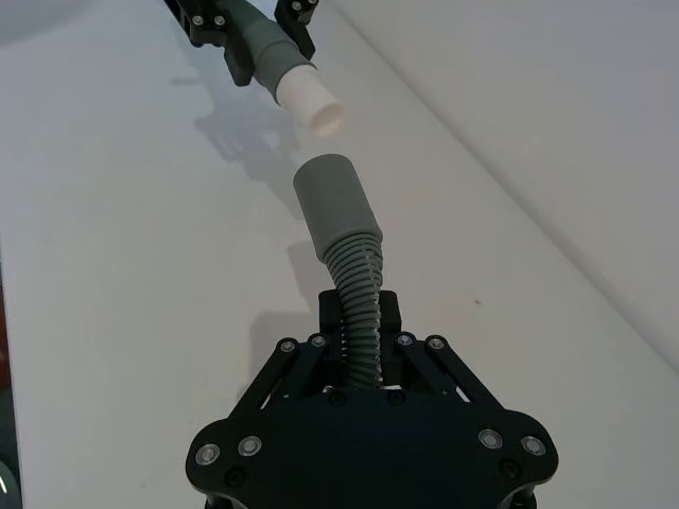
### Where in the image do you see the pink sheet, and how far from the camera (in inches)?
not in view

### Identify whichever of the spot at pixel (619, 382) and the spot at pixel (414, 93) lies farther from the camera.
the spot at pixel (414, 93)

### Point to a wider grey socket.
(334, 207)

